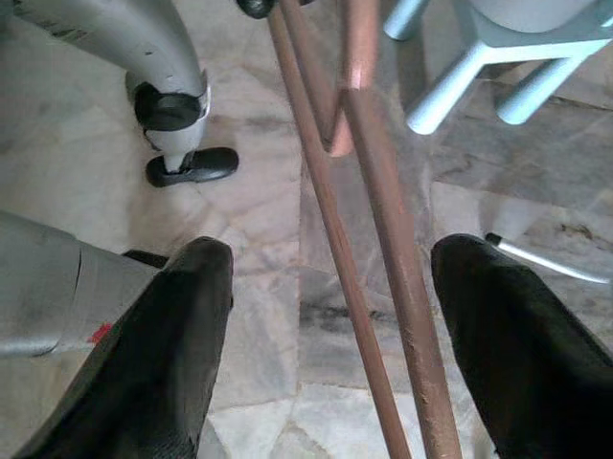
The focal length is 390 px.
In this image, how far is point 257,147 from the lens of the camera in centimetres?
82.1

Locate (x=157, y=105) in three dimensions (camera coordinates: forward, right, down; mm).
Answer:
(431, -165, -134)

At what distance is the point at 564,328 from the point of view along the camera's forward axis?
0.200 feet

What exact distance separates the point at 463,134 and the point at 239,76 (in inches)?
20.95

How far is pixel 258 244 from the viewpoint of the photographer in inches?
30.55

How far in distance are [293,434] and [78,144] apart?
74.6cm

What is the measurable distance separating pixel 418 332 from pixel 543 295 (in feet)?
0.097

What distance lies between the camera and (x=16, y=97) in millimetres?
864

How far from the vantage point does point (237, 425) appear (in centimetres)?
70.5

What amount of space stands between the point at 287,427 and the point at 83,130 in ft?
2.463

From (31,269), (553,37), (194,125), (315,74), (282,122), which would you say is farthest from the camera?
(282,122)

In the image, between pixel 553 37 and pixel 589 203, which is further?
pixel 589 203

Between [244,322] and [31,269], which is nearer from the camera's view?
[31,269]

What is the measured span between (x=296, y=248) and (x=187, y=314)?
716mm

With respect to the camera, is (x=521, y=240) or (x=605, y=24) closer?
(x=605, y=24)

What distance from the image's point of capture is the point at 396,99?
90.1cm

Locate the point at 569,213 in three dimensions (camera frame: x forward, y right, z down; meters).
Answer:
(0.904, 0.622, -0.028)

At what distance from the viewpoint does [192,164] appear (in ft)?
2.514

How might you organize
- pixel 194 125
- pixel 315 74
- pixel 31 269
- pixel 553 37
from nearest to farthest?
pixel 315 74, pixel 31 269, pixel 194 125, pixel 553 37

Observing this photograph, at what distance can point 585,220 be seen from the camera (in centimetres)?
90.5

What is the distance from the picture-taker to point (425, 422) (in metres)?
0.087

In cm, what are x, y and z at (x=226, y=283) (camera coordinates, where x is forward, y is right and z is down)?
(9.6, -2.0, 1.4)

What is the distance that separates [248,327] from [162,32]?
539mm
